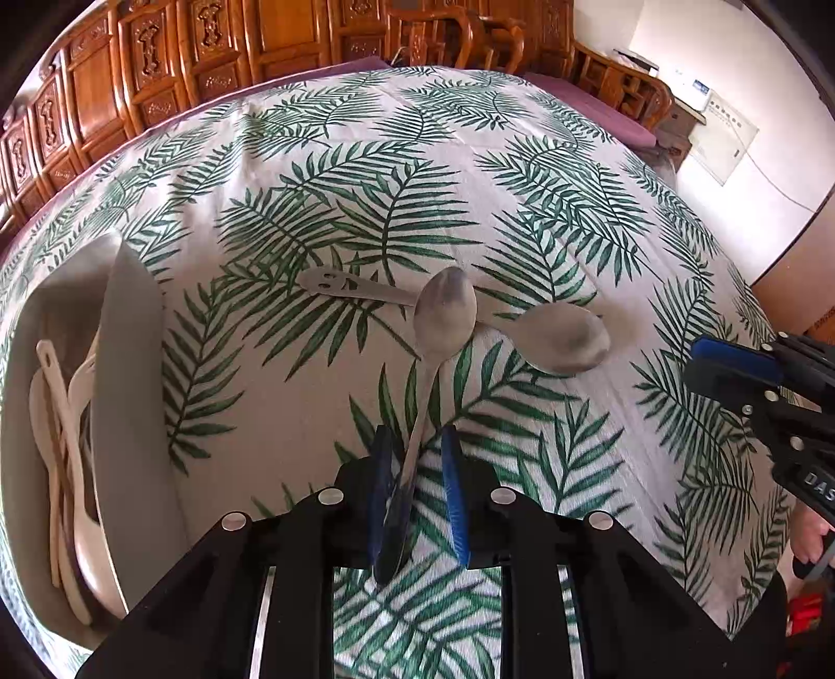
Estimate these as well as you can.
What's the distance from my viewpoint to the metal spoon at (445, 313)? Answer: About 148 millimetres
